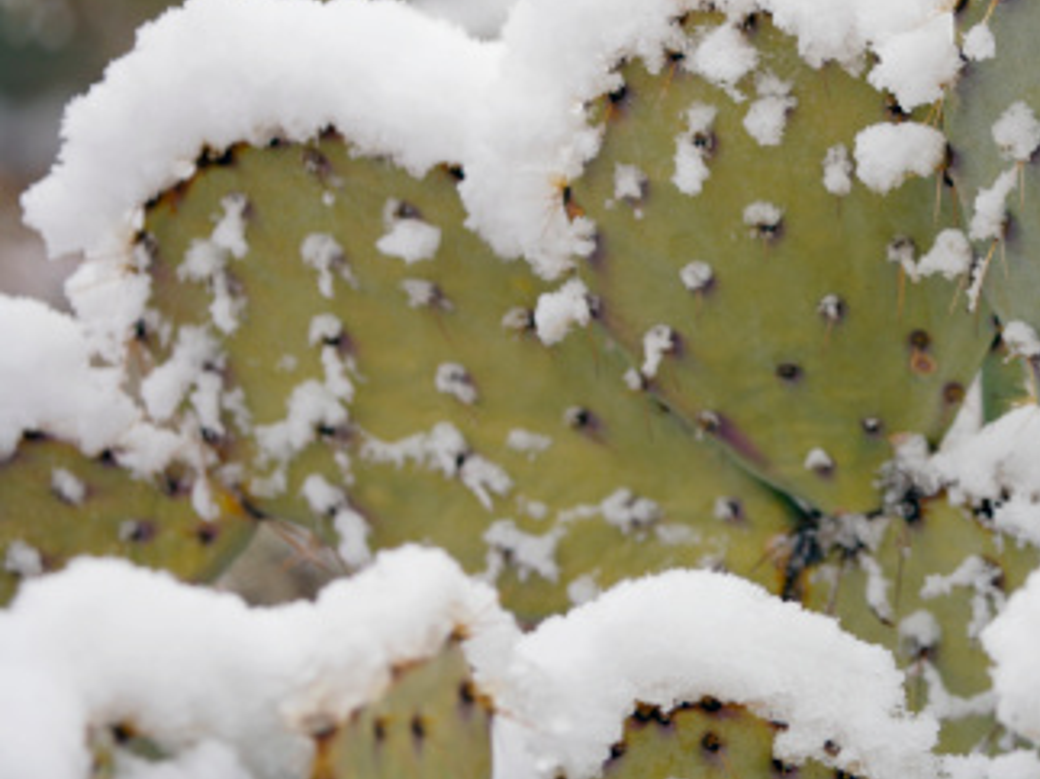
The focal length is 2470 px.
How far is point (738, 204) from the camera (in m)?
0.586
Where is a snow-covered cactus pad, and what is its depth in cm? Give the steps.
Position in the image: (381, 326)
Endpoints: (123, 62), (632, 571)
Size in the image = √((632 − 123)² + (571 − 62)²) = 720 px
True size ≈ 18.0 cm
Distance = focal length × true size ÷ size in the image = 2470 × 18.0 ÷ 720 = 61.8 cm
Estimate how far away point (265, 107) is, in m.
0.602
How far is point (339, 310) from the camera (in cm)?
61.4
